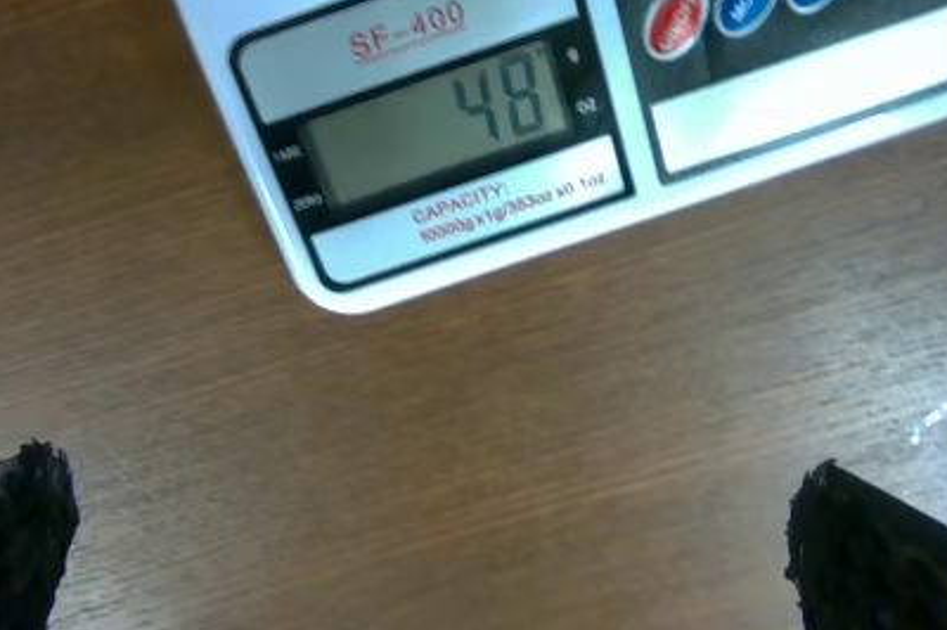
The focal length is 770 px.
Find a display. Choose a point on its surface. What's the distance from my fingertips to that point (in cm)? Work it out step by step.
Where the fingertips would meet: pixel (439, 503), depth ≈ 9.5 cm
Display: pixel (479, 110), depth ≈ 15.4 cm
Forward = object depth - fingertip depth = 15.4 - 9.5 = 5.9 cm
Right of the fingertips ≈ 0.7 cm
Down from the fingertips ≈ -5.8 cm
Straight-line distance = √(forward² + right² + down²) = √(5.9² + 0.7² + (-5.8)²) = 8.3 cm
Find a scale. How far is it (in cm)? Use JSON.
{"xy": [557, 15], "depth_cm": 14.9}
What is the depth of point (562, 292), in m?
0.181
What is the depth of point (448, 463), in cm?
19.0
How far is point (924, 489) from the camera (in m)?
0.194
